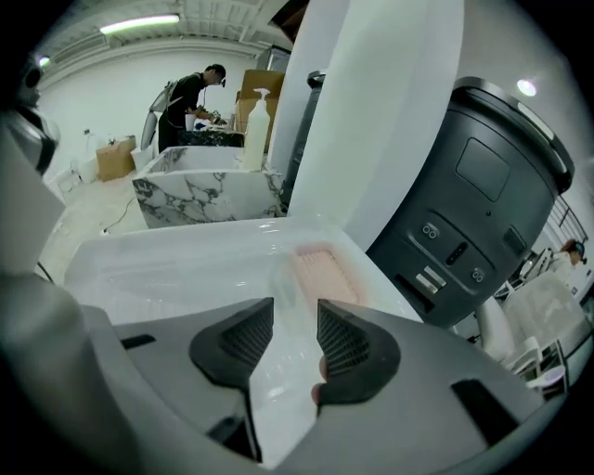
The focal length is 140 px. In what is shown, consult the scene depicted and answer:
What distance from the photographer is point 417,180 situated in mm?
345

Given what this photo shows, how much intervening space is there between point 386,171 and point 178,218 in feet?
1.835

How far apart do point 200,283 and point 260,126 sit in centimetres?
48.6

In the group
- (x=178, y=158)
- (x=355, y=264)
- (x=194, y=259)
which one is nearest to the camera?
(x=194, y=259)

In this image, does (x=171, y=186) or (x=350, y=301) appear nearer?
(x=350, y=301)

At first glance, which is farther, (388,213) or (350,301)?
(388,213)

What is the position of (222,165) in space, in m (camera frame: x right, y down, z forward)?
(-0.410, -0.370, 0.673)

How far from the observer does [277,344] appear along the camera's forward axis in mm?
129

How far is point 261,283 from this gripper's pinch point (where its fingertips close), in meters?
0.086

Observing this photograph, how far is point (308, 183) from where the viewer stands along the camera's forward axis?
342 mm

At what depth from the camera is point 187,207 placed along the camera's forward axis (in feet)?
1.187

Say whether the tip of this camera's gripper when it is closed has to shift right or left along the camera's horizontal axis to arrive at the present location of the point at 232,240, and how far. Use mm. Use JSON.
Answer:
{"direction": "left", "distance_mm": 92}

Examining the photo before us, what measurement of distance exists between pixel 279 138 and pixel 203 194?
32.64 inches

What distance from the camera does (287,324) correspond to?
0.150m

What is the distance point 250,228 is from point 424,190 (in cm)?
49.7

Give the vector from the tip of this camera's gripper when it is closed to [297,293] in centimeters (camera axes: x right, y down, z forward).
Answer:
(0.8, 3.0, 7.6)

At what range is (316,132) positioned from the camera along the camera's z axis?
0.946ft

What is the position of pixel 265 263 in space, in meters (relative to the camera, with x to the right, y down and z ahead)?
(-0.046, 0.046, 0.201)

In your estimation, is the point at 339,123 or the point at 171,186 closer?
the point at 339,123

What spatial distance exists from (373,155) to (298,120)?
3.212 feet

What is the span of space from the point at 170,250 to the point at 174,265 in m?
0.024

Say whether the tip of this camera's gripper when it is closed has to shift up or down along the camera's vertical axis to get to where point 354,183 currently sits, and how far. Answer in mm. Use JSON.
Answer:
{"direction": "up", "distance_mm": 143}

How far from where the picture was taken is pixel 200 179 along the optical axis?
335mm

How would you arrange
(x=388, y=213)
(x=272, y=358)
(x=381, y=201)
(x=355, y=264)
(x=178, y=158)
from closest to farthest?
(x=272, y=358)
(x=355, y=264)
(x=381, y=201)
(x=388, y=213)
(x=178, y=158)

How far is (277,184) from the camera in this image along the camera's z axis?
18.64 inches

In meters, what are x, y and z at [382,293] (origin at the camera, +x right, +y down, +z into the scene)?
(0.128, 0.091, 0.180)

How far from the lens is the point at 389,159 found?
197 mm
